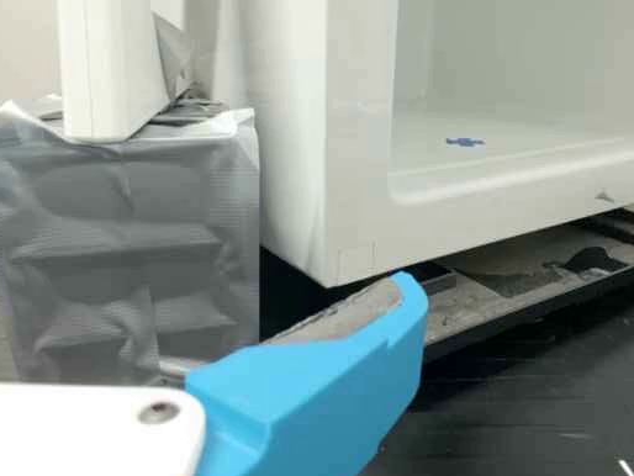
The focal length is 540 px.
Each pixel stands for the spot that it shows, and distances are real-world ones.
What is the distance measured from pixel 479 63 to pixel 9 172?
1.404 feet

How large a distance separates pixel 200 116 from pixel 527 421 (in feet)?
0.572

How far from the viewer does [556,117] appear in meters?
0.437

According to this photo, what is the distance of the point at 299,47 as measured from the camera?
0.204m

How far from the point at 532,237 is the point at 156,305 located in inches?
9.20

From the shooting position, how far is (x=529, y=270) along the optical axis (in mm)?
286

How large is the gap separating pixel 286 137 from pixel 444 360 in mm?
124

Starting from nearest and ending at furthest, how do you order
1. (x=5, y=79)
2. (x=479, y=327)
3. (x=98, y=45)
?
1. (x=98, y=45)
2. (x=479, y=327)
3. (x=5, y=79)

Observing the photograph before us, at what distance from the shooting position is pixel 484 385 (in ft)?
0.757

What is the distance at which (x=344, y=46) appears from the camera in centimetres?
19.4

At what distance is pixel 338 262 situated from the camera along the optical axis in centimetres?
22.6

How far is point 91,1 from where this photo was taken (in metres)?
0.170

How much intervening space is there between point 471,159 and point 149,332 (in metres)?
0.198

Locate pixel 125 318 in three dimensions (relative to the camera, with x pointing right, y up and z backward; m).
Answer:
(-0.073, -0.031, -0.209)

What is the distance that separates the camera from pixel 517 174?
0.278m

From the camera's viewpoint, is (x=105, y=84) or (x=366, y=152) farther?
(x=366, y=152)

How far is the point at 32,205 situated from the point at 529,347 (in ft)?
0.716

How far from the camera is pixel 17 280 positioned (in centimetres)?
19.6

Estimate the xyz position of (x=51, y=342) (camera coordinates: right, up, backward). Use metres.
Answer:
(-0.099, -0.039, -0.207)

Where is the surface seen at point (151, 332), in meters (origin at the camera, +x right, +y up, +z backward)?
(-0.064, -0.037, -0.213)

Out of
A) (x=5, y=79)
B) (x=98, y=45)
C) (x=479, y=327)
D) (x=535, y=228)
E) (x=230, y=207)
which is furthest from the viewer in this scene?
(x=5, y=79)

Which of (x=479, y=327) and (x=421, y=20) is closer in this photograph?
(x=479, y=327)
